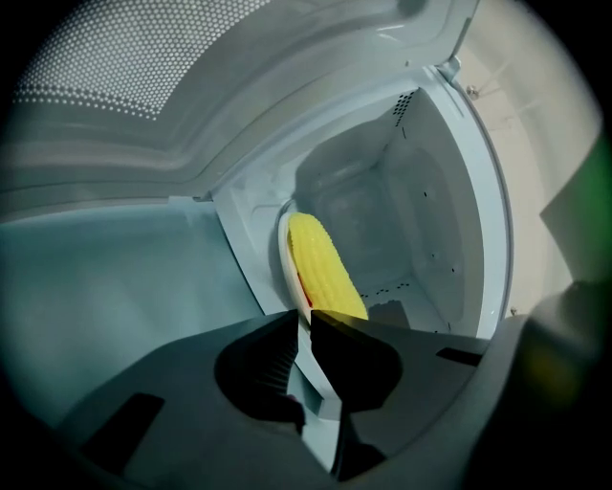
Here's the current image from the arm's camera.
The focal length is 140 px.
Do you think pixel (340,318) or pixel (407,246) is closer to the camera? Pixel (340,318)
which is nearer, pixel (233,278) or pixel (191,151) Pixel (191,151)
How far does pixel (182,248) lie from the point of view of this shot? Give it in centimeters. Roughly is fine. 9 centimeters
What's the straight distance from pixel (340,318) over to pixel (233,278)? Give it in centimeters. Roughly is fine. 10 centimeters
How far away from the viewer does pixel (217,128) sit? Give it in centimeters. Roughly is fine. 6 centimeters
